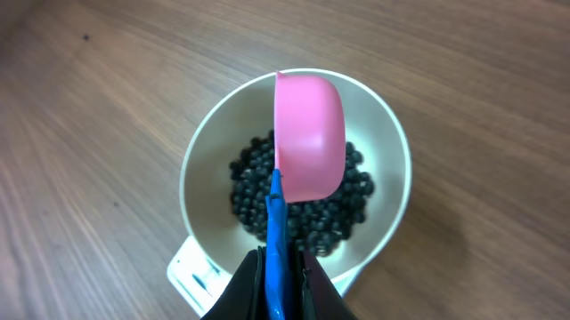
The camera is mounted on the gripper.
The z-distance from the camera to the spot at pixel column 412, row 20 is 0.342 meters.
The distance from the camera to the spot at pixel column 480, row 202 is 0.253 meters.
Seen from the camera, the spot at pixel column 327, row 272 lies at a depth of 0.201 meters.
